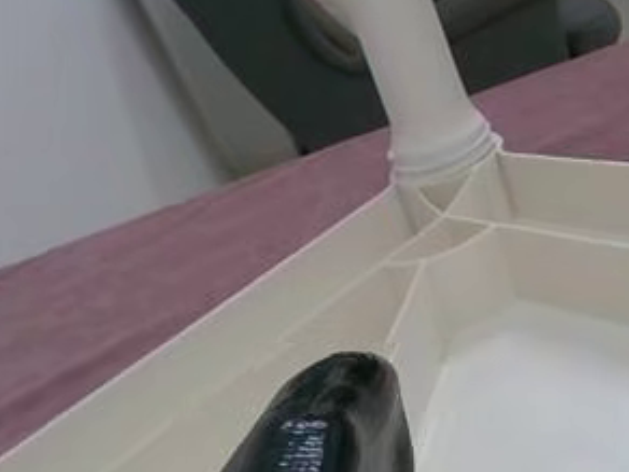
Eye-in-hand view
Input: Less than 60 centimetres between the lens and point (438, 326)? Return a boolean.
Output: True
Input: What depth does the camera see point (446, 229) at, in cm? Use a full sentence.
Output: Point (446, 229) lies at roughly 30.9 centimetres from the camera.
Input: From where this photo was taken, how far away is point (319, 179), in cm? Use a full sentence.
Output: The depth of point (319, 179) is 52.7 centimetres.
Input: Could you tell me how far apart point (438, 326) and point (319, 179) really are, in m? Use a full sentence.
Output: The distance separating point (438, 326) and point (319, 179) is roughly 0.243 metres.
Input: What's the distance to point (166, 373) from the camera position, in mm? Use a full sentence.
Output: In camera coordinates, point (166, 373) has a depth of 280 millimetres.
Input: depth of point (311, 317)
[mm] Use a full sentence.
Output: Along the camera's viewing axis, point (311, 317) is 300 millimetres out.
